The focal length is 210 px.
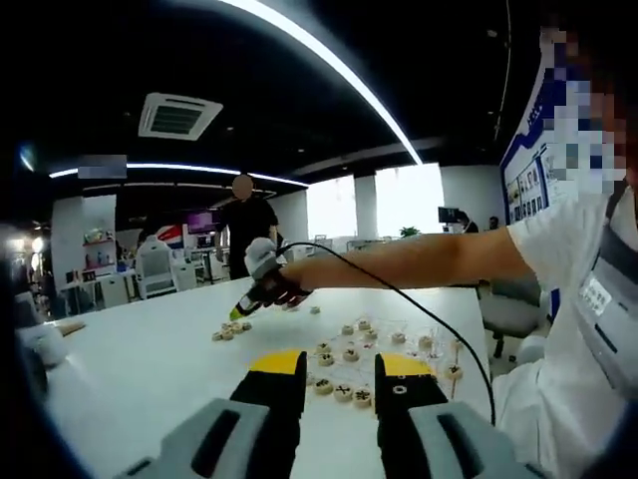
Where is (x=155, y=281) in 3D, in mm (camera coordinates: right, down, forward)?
(-2114, 270, 1812)

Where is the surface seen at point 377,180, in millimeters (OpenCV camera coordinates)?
(1112, -2036, 5133)

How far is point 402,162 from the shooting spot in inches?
183.18

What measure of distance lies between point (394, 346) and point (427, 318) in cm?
15.8

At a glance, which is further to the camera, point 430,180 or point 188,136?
point 430,180

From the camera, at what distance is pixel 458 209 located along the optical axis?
4.11 m

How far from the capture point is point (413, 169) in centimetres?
460.8

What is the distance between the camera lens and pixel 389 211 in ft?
16.50

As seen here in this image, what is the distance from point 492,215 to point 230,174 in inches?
254.52

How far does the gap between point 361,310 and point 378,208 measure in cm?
493.0

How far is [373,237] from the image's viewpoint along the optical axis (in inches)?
209.08

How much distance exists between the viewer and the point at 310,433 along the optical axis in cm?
17.7

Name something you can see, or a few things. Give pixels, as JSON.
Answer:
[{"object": "transparent chessboard", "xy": [419, 344]}]

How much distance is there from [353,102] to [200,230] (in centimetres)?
306.3

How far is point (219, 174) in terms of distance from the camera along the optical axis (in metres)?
4.52

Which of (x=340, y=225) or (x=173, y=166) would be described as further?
(x=340, y=225)

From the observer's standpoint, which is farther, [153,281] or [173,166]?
[173,166]

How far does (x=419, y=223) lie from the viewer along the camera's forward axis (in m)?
4.65
